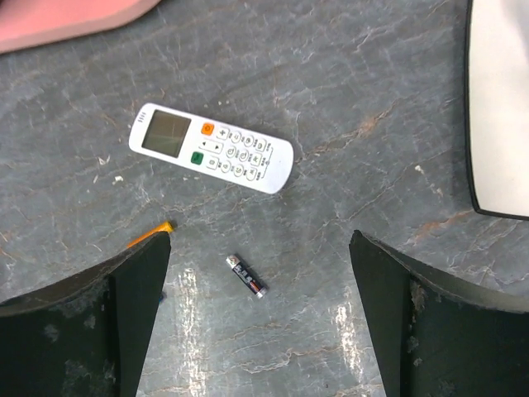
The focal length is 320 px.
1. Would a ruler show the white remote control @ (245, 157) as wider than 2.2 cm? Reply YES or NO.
YES
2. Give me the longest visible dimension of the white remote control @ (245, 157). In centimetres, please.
14.5 cm
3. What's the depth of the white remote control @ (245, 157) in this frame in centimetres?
26.5 cm
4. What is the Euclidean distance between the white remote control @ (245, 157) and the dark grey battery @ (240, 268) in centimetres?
9.1 cm
